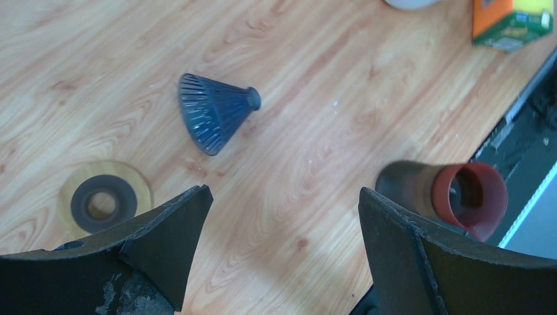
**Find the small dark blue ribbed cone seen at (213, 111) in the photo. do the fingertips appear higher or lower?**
Lower.

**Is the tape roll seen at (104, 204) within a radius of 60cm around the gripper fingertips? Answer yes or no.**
Yes.

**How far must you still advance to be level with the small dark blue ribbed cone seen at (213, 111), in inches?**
5.5in.

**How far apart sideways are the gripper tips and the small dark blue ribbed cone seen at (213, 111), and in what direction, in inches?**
Left by 2.8in.

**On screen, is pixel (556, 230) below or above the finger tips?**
Below.

